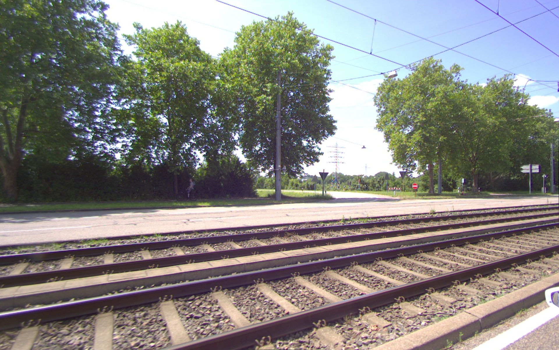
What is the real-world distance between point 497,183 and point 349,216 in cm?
6892

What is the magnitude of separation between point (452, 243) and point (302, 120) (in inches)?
905

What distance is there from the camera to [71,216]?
38.6ft

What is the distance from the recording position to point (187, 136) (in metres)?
24.7

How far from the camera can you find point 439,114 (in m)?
34.3

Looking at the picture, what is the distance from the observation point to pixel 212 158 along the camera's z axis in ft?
80.7

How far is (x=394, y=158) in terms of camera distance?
4081cm

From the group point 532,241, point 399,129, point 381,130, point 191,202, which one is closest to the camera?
point 532,241

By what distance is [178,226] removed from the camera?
8927mm

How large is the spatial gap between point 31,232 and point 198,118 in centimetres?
1744

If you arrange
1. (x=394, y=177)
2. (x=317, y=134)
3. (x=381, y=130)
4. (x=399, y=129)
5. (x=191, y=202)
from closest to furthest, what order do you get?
1. (x=191, y=202)
2. (x=317, y=134)
3. (x=399, y=129)
4. (x=381, y=130)
5. (x=394, y=177)

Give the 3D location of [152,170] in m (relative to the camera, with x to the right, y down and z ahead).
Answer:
(-12.08, -0.62, 26.92)

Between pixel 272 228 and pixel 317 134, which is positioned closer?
pixel 272 228

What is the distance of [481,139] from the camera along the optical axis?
4170 centimetres

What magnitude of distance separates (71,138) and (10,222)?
39.0 feet

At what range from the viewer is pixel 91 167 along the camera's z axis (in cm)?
2358

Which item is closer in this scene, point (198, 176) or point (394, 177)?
point (198, 176)

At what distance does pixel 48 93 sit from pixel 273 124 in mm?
16477

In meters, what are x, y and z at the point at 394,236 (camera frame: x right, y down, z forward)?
(2.85, 1.44, 7.26)

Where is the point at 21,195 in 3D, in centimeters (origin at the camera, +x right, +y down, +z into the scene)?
(-1822, 122, 2004)

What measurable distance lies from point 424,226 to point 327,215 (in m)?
3.89

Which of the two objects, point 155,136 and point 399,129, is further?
point 399,129

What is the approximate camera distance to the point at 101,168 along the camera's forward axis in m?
23.7
